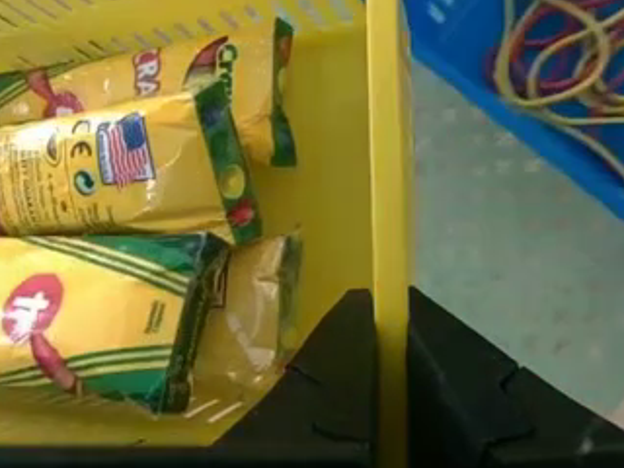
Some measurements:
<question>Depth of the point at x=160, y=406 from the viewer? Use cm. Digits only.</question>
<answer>13.1</answer>
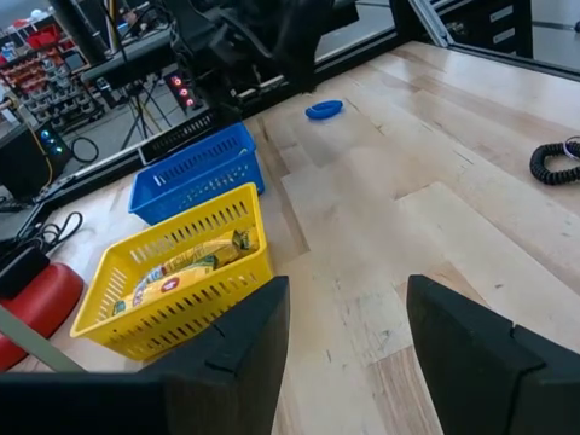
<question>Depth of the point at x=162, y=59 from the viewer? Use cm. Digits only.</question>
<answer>104.1</answer>
